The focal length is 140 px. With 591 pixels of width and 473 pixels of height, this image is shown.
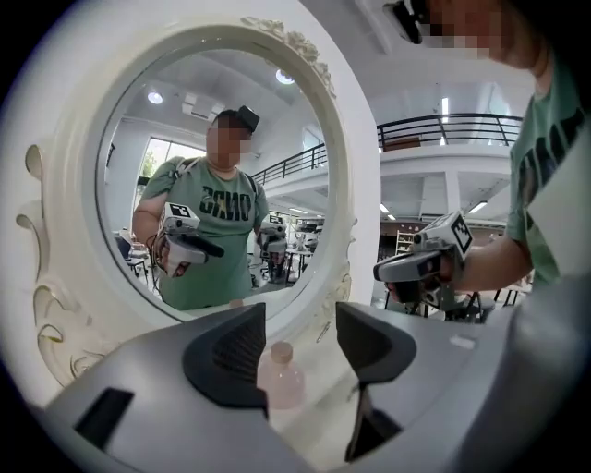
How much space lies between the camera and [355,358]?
62 mm

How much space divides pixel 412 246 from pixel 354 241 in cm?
20.5

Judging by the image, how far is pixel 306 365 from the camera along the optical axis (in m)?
0.245

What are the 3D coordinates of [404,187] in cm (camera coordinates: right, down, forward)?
(262.5, -119.8, 284.1)

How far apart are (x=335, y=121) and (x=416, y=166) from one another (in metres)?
2.781

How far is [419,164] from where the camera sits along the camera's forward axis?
188.5 cm

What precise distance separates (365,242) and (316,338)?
423mm

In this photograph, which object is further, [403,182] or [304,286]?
[403,182]

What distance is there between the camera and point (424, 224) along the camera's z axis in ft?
17.055

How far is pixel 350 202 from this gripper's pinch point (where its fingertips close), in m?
0.337

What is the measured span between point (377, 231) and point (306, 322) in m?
0.774

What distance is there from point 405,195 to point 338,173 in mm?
4332

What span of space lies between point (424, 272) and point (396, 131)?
3.971 metres

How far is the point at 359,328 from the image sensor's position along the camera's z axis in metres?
0.061

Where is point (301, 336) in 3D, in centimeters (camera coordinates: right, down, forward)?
(1.0, 22.8, 27.4)

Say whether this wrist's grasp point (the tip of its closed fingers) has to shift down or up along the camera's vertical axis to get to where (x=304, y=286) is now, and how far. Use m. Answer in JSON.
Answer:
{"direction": "down", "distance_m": 0.066}

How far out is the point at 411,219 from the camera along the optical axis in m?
5.462

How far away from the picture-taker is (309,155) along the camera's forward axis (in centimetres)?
399.0

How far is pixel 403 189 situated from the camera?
3035 millimetres

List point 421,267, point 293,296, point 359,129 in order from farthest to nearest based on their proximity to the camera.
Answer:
point 359,129 → point 293,296 → point 421,267

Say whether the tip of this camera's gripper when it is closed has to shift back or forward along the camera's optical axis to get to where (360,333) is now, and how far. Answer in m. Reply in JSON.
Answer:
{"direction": "back", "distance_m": 0.050}

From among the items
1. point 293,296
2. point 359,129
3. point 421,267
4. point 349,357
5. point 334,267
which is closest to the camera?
point 349,357

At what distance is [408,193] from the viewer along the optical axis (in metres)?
3.149

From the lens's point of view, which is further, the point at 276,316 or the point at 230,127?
the point at 230,127

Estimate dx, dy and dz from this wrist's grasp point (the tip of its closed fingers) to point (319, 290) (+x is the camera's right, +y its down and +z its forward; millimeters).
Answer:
(45, 74, 198)

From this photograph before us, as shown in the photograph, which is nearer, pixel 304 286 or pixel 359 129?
pixel 304 286

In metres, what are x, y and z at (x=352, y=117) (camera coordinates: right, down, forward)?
(0.202, -0.434, 0.402)
